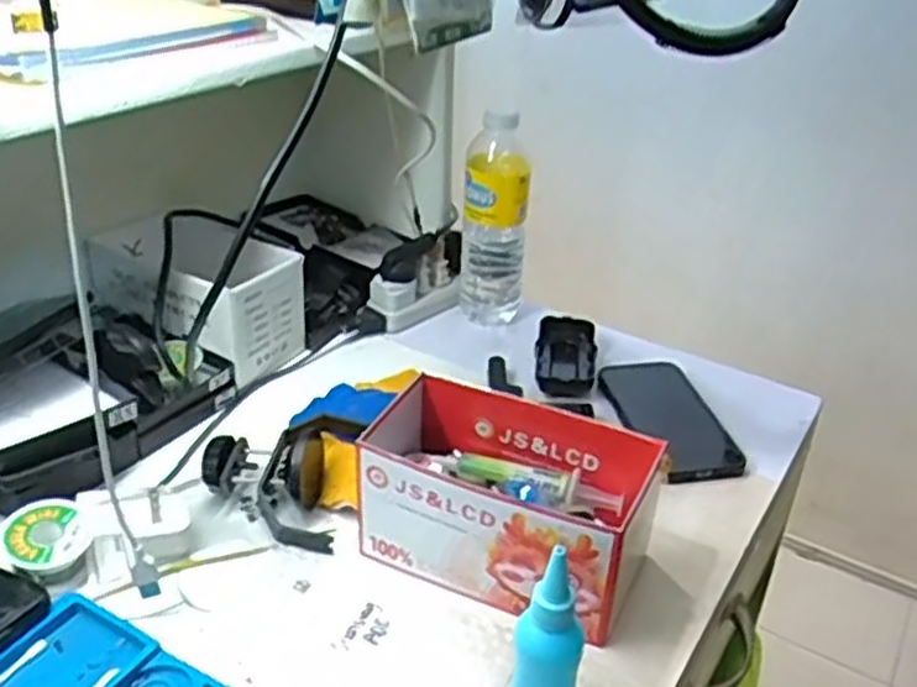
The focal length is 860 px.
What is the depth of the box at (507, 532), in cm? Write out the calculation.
Endpoints: (358, 449), (648, 546)
Real span ≈ 19.5 cm
Span in pixels = sqrt((648 - 358)^2 + (546 - 449)^2) = 306 px
Distance from the camera = focal length * real span / span in pixels = 860 * 19.5 / 306 = 54.8 cm
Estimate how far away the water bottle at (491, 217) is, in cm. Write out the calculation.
Endpoints: (501, 112), (489, 325)
Real span ≈ 20.2 cm
Span in pixels = sqrt((501 - 489)^2 + (325 - 112)^2) = 213 px
Distance from the camera = focal length * real span / span in pixels = 860 * 20.2 / 213 = 81.6 cm
